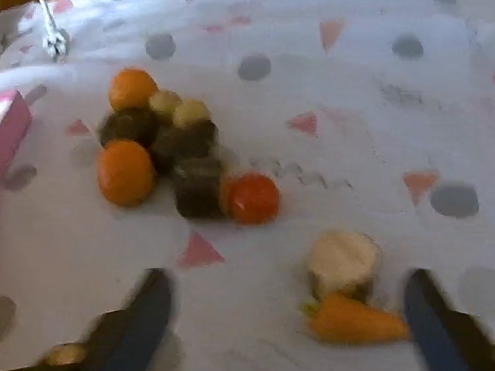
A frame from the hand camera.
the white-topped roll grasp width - 3.3 cm
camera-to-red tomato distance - 21.4 cm
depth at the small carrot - 16.1 cm
